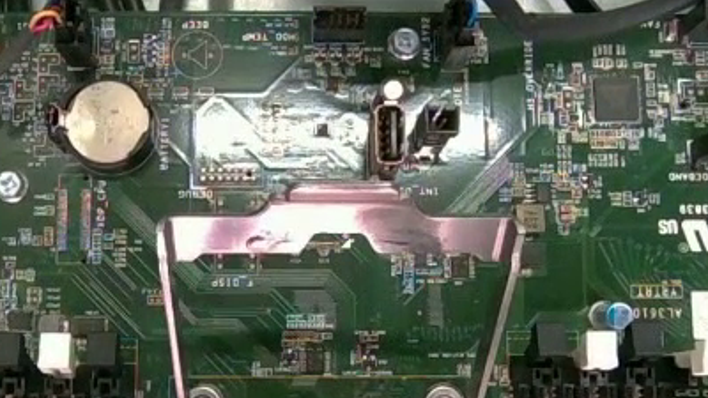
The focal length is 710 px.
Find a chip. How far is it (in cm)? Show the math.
Position in the image: (616, 96)
Edge pixels: (592, 99), (641, 99)
Span in pixels = 641 − 592 = 49 px
Real span ≈ 1.2 cm
Distance from the camera = focal length × real span / span in pixels = 710 × 1.2 / 49 = 17.4 cm
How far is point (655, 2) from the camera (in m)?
0.164
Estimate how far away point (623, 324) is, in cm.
15.7
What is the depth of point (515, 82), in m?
0.171
